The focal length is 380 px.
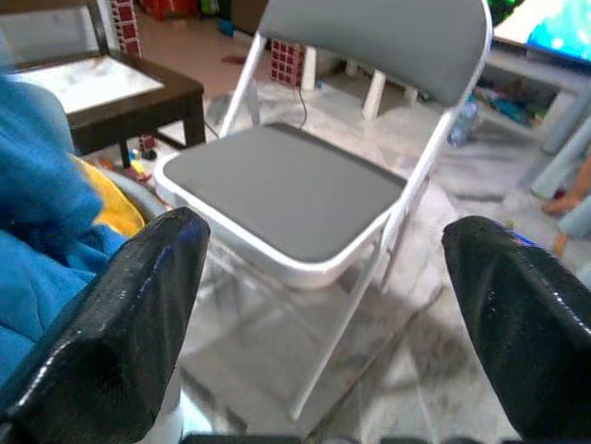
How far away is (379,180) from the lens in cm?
74.2

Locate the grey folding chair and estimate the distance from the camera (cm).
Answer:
(305, 185), 69.4 cm

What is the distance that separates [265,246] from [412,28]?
0.453 meters

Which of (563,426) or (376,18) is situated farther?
(376,18)

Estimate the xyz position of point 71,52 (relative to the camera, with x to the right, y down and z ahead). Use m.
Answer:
(-0.662, -0.489, 1.098)

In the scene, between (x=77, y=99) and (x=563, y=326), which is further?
(x=77, y=99)

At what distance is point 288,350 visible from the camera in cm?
90.1

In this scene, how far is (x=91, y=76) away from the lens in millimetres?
917

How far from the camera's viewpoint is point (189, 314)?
3.79 inches

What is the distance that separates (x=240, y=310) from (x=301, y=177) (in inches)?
16.97

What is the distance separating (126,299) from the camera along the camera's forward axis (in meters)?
0.062

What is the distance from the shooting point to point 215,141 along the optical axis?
0.777 m

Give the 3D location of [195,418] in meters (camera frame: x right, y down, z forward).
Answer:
(-0.135, 0.268, 0.500)

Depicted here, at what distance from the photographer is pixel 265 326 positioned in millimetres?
940

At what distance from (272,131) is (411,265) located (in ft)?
1.959

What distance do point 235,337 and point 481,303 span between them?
2.919 feet

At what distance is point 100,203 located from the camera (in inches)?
10.69

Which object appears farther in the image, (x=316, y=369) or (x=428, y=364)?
(x=428, y=364)
